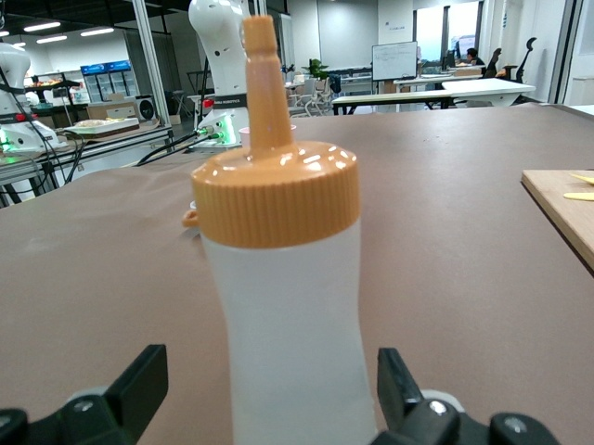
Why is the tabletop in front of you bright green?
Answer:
It isn't green; it's brown.
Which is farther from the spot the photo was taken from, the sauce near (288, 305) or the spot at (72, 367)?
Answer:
The spot at (72, 367)
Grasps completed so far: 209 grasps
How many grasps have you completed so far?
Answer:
I have completed 209 grasps so far.
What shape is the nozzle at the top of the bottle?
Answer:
It is a narrow, tapered spout.
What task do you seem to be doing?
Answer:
Picking up a squeeze bottle
